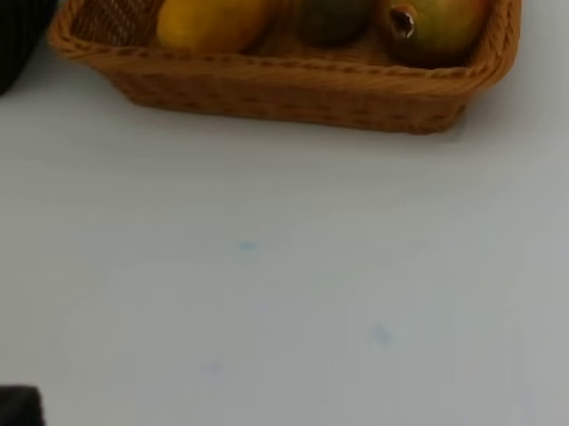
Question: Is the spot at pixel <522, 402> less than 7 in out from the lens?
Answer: no

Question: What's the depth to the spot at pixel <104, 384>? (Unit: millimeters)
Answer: It's roughly 447 mm from the lens.

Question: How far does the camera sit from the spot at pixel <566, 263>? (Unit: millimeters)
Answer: Roughly 469 mm from the viewpoint.

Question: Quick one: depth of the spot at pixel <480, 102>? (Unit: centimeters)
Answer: It's about 57.0 cm away.

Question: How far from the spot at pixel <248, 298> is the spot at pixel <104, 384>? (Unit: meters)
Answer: Just about 0.090 m.

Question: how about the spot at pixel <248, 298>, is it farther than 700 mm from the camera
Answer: no

